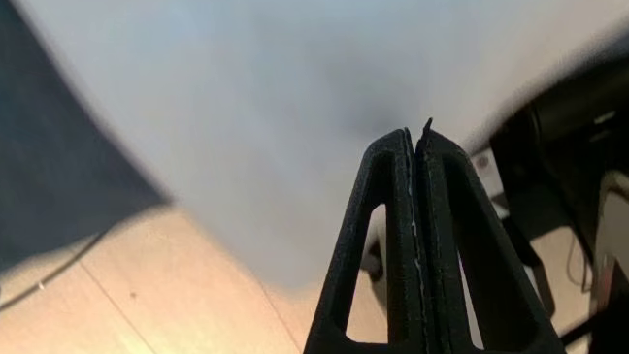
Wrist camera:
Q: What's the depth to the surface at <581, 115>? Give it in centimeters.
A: The depth is 65.9 centimeters.
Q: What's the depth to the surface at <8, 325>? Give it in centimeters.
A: The depth is 89.1 centimeters.
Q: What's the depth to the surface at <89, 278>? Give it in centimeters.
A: The depth is 88.0 centimeters.
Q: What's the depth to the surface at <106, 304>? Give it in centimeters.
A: The depth is 91.3 centimeters.
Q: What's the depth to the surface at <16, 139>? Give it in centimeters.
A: The depth is 16.2 centimeters.
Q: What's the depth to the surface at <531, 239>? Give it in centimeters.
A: The depth is 74.9 centimeters.
